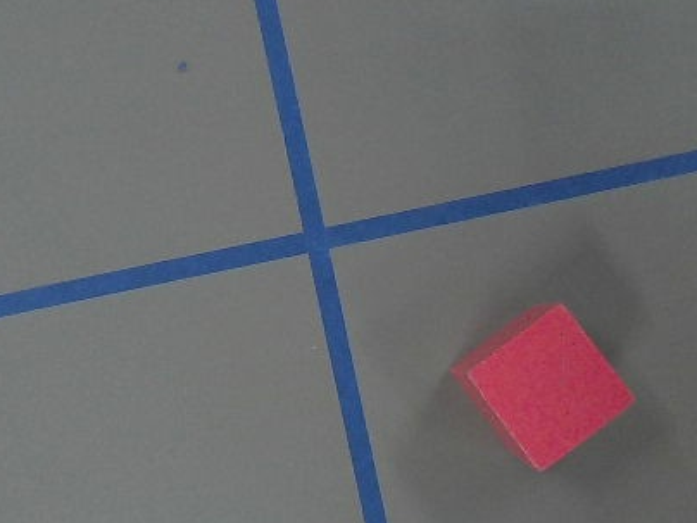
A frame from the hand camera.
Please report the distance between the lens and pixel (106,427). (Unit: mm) 368
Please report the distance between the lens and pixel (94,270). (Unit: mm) 373
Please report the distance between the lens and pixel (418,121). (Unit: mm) 383
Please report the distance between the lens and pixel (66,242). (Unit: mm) 374
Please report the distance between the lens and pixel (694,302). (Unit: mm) 381
